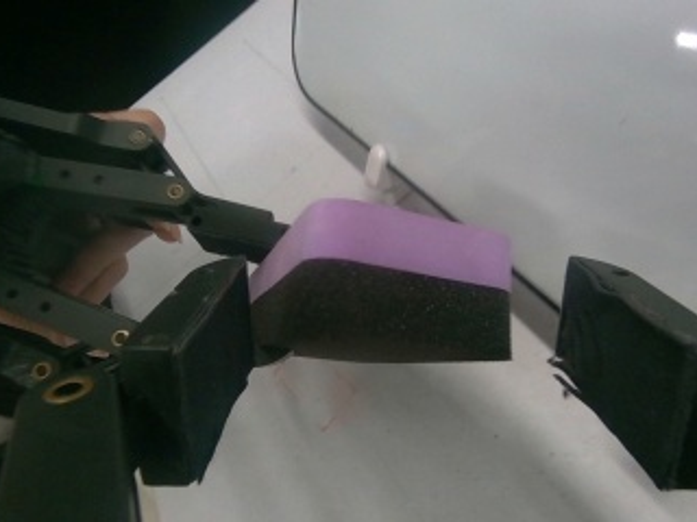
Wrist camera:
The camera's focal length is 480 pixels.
In this photo, does the point at x=147, y=346 lie less than 100 mm from the point the shot was taken from?

Yes

Let me know the depth of the point at x=245, y=405. In millimeters, please.

237

Tell me how far into the scene the point at x=319, y=383 sits, measured from the camera. In millimeters, please.

223

Between the point at x=484, y=457 and the point at x=1, y=205, what's closest to the camera?

point at x=1, y=205

quick q: the point at x=399, y=501 under 100 mm from the cam?

No

distance camera the point at x=57, y=364
In millimeters, please.

139

